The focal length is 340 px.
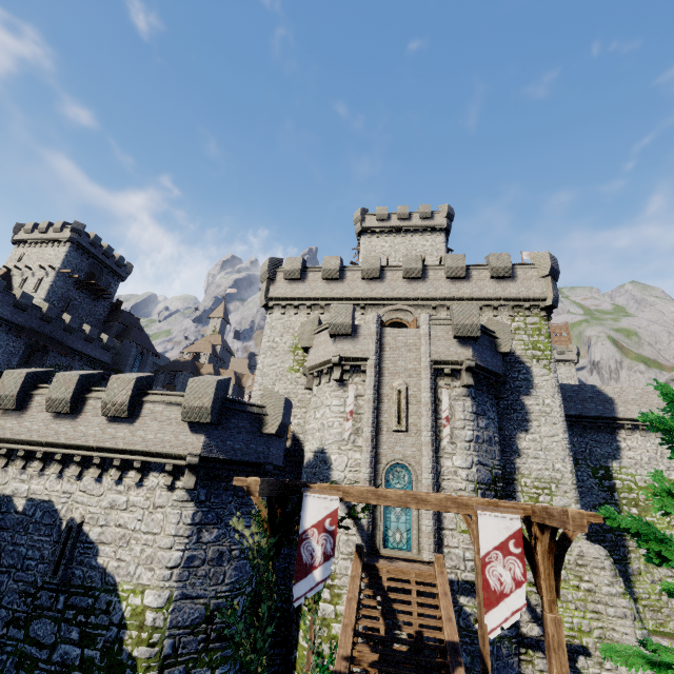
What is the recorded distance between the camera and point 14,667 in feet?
40.4

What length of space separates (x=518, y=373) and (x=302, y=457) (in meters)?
14.5

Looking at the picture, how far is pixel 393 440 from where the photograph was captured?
682 inches

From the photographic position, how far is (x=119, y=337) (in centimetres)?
5225

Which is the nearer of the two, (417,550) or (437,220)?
(417,550)

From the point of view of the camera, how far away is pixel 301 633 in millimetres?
15258

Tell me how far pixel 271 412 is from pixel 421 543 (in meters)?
9.14

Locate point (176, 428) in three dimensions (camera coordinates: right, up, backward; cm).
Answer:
(-697, -395, -1462)

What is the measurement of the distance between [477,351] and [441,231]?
25.0 m

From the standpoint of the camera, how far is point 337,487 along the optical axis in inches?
312

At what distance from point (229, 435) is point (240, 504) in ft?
10.2

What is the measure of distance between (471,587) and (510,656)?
3341 mm

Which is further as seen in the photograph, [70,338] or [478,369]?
[70,338]

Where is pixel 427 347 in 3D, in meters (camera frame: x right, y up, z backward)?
(4.94, -0.55, -18.50)

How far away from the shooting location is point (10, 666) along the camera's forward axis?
12352mm

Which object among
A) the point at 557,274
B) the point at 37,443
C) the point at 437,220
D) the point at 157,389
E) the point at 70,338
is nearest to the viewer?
the point at 37,443

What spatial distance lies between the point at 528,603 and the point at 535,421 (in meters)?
8.96

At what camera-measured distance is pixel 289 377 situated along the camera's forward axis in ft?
76.3

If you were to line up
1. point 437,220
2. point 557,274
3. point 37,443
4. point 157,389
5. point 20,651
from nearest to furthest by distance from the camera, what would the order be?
1. point 20,651
2. point 37,443
3. point 557,274
4. point 437,220
5. point 157,389

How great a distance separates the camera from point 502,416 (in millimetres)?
20203

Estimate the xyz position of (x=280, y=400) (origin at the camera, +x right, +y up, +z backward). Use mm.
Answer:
(-2719, -3075, -16266)

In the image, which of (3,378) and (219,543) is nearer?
(219,543)

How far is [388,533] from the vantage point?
15883 millimetres
